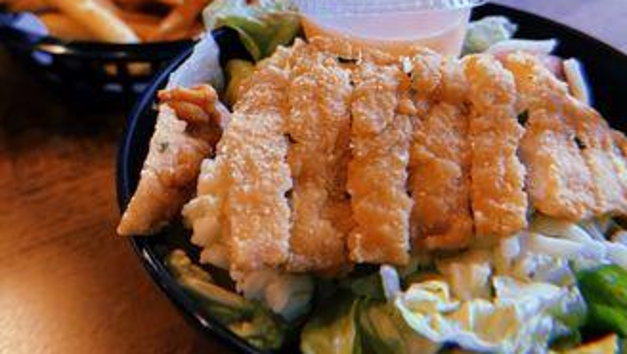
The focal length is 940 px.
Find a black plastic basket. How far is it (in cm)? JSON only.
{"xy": [144, 62], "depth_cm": 38.1}
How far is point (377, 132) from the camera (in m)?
0.285
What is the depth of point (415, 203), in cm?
28.0
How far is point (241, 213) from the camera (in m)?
0.271
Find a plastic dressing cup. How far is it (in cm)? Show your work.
Pixel: (390, 8)
Edges: (289, 0), (482, 2)
Size in the image = sqrt((482 - 289)**2 + (2 - 0)**2) = 193 px
Physical size ~ 6.8 cm
Depth = focal length * physical size / size in the image = 940 * 6.8 / 193 = 33.1 cm
